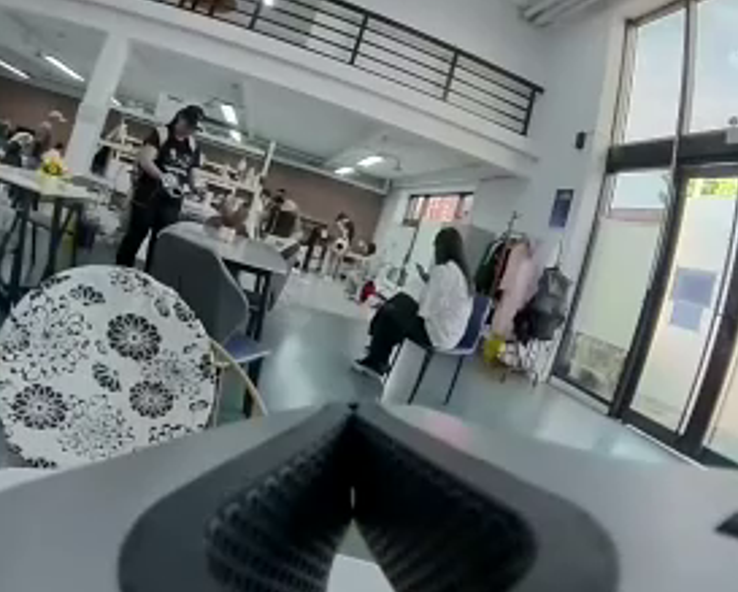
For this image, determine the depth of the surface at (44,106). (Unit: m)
5.033 m

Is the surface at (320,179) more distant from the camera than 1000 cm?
nope

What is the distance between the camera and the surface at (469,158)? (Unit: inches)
194.4 in

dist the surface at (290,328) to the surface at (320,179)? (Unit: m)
3.349 m

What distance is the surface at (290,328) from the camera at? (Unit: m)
3.738 m

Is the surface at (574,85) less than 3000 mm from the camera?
nope

